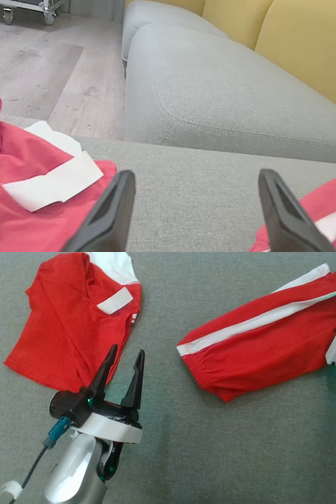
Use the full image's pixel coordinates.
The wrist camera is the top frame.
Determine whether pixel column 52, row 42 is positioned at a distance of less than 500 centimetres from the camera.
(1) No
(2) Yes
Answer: 2
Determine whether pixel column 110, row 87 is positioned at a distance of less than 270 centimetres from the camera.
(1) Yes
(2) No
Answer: 1
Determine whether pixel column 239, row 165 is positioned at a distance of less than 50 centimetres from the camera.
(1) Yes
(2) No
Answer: 1
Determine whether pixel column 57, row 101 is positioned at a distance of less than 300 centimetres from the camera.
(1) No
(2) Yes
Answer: 2
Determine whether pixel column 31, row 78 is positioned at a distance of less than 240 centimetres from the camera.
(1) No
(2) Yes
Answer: 2
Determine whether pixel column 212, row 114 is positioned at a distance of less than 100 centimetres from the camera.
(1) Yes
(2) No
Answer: 1
